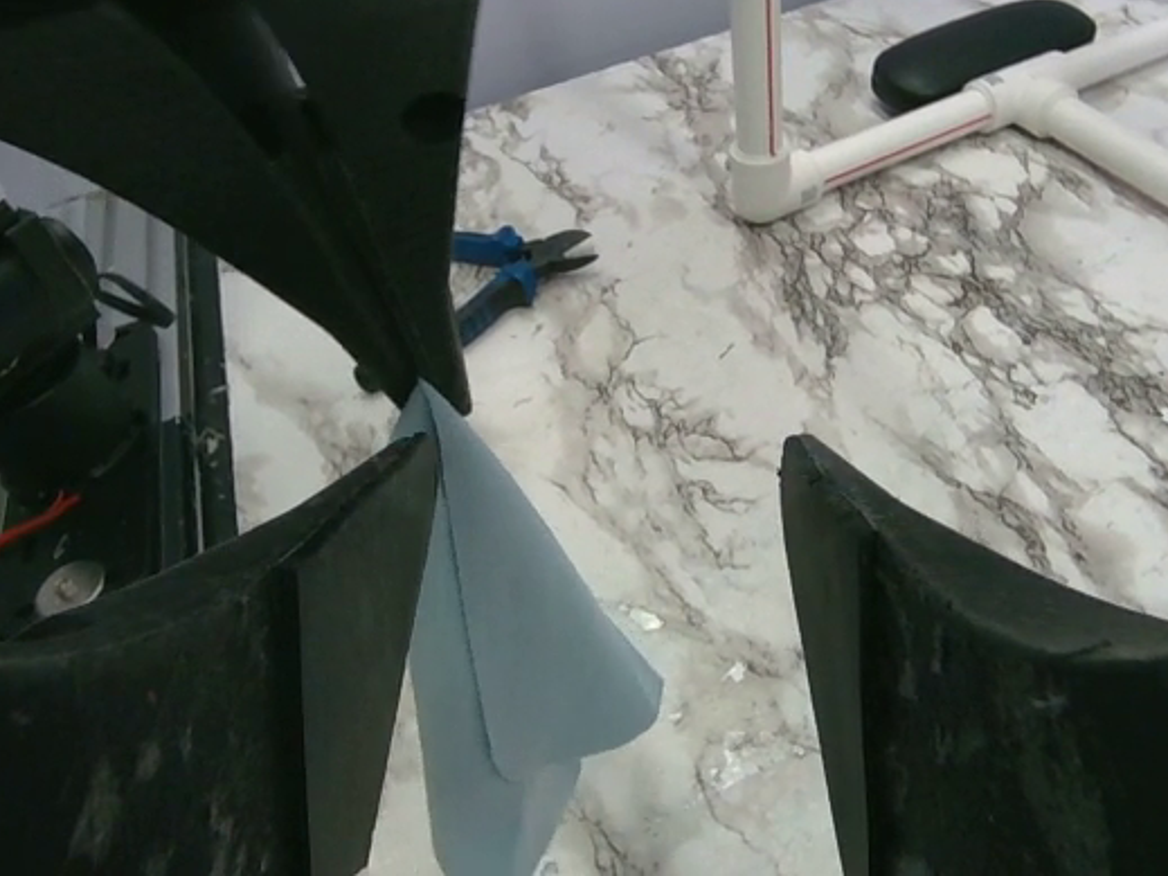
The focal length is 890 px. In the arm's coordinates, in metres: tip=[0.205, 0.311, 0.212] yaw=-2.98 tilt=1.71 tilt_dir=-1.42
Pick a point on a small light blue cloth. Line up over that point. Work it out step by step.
Small light blue cloth: at (532, 685)
Where the gripper would land: (693, 867)
Offset right in the image ≈ -0.025 m
Offset up in the image ≈ -0.005 m (measured in the arm's xy plane; from this camera angle, the point appears above the landing spot)
Image right, in the arm's axes = (cos(yaw), sin(yaw)) = (cos(-2.98), sin(-2.98)) = (-0.987, -0.161)
Image up, in the arm's axes = (-sin(yaw), cos(yaw)) = (0.161, -0.987)
Move = offset right × image right + offset up × image up = -0.025 × (-0.987, -0.161) + (-0.005) × (0.161, -0.987) = (0.024, 0.009) m
Target = tip + move = (0.205, 0.311) + (0.024, 0.009) = (0.229, 0.320) m
Length of the move = √(0.024² + 0.009²) = 0.026 m
Lined up to begin with (within 0.02 m)? 0.026 ≥ 0.02, so no
